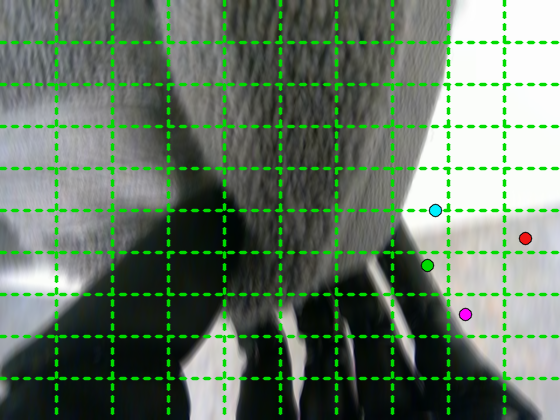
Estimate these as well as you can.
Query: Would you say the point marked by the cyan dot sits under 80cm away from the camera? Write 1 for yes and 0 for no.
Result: 1
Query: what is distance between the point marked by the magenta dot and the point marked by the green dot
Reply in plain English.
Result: Roughly 9.6cm.
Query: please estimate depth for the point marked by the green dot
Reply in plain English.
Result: It's 60.3cm away.
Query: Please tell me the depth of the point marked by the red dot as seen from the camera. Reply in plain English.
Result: 56.2cm, roughly.
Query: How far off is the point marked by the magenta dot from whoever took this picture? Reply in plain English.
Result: Looks like 55.6cm.
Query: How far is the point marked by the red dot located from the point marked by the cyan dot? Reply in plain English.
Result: Looks like 16.5cm.
